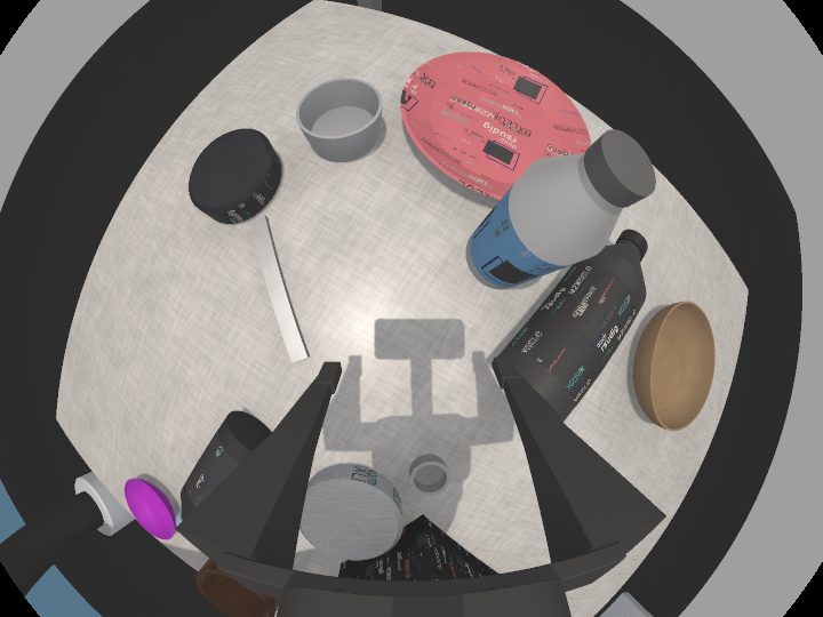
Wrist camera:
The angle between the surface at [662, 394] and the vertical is 90 degrees.
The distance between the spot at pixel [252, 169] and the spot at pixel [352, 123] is 10.0 centimetres.
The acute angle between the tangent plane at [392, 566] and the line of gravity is 0 degrees.
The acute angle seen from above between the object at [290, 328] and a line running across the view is 69 degrees.
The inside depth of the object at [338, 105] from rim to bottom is 3.4 centimetres.
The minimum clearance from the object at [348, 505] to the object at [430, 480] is 1.5 centimetres.
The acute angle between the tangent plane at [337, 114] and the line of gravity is 89 degrees.
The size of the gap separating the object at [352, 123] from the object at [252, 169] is 2.9 centimetres.
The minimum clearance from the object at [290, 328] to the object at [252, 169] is 0.5 centimetres.
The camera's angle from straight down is 6 degrees.
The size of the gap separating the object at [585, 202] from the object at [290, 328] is 14.5 centimetres.
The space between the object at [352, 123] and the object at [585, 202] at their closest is 11.4 centimetres.
